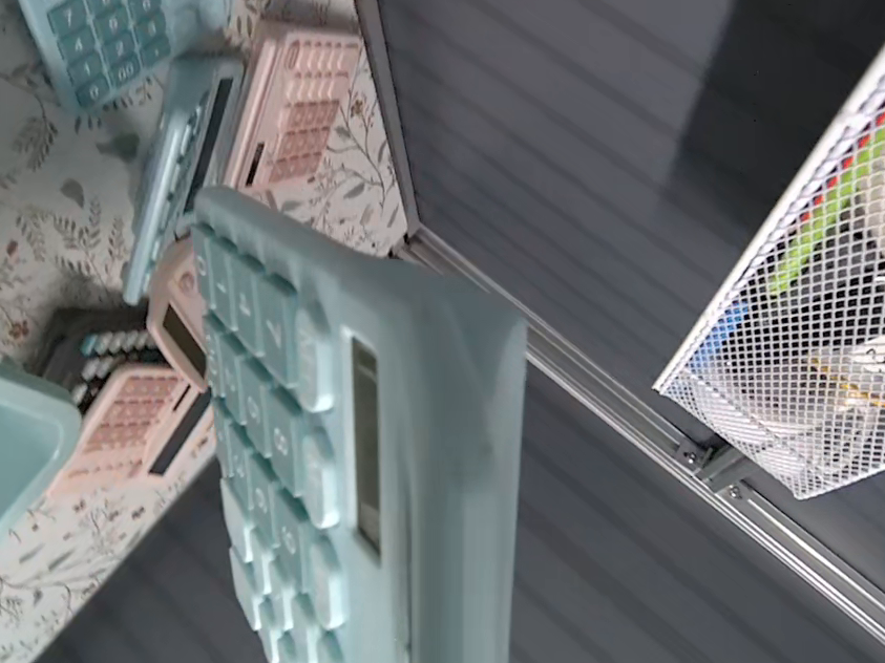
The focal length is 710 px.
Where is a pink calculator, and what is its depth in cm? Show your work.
Position in the image: (301, 81)
Opposite edges: (275, 183), (314, 30)
Apparent size = √((314 − 275)² + (183 − 30)²) = 158 px
Real size ≈ 10.9 cm
Depth = focal length × real size / apparent size = 710 × 10.9 / 158 = 49.0 cm
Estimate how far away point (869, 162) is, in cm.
22.5
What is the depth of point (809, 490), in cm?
39.7
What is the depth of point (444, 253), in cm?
90.2
